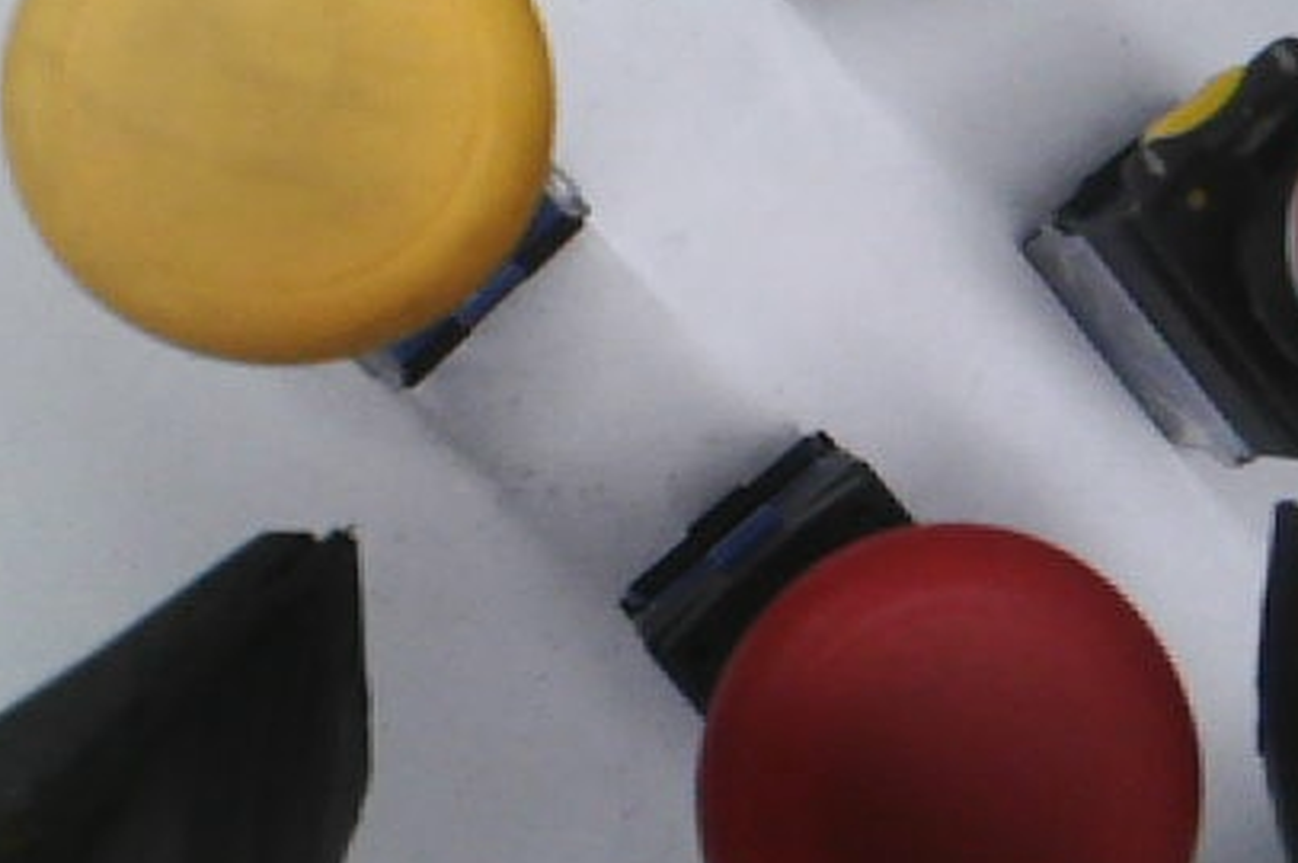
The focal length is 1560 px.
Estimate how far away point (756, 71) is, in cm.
19.3
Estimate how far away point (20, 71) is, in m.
0.109
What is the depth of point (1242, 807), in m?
0.198
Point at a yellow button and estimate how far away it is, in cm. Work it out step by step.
Position in the image: (279, 100)
Endpoints: (4, 100), (551, 100)
Apparent span = 551 - 4 = 547 px
Real span: about 3.7 cm
Depth = focal length * real span / apparent span = 1560 * 3.7 / 547 = 10.6 cm
